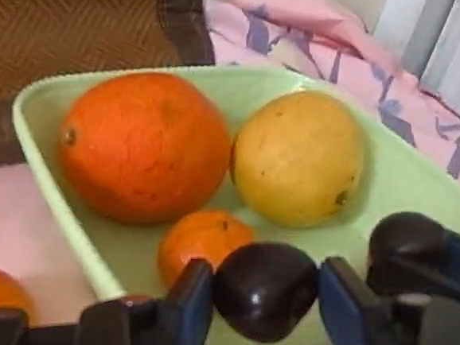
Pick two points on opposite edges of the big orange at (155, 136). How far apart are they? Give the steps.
Real span: about 6.6 cm
Endpoints: (87, 204), (200, 92)
Span in the image = sqrt((200 - 87)^2 + (204 - 92)^2) = 159 px
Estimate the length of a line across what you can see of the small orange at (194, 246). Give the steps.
Real span: about 3.5 cm
Endpoints: (159, 273), (234, 217)
Span in the image = sqrt((234 - 159)^2 + (273 - 217)^2) = 94 px
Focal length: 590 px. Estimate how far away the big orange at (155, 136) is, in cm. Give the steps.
Distance from the camera = focal length * real span / span in the image = 590 * 6.6 / 159 = 24.5 cm
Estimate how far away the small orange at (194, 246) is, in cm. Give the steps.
Distance from the camera = focal length * real span / span in the image = 590 * 3.5 / 94 = 22.0 cm
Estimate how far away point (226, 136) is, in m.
0.258
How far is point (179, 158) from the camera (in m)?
0.232
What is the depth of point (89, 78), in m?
0.265
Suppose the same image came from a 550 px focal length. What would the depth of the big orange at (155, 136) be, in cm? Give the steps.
Distance from the camera = focal length * real span / span in the image = 550 * 6.6 / 159 = 22.8 cm
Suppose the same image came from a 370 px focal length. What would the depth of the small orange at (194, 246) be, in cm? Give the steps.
Distance from the camera = focal length * real span / span in the image = 370 * 3.5 / 94 = 13.8 cm
